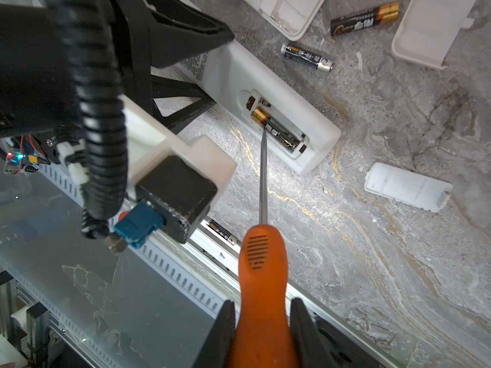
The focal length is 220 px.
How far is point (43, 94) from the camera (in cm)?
10.8
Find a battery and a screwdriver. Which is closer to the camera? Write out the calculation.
Battery: pixel (293, 52), depth: about 17.0 cm
Screwdriver: pixel (261, 353), depth: about 6.6 cm
Depths: 6.6 < 17.0
Answer: screwdriver
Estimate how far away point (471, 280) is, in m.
0.18
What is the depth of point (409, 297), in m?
0.21
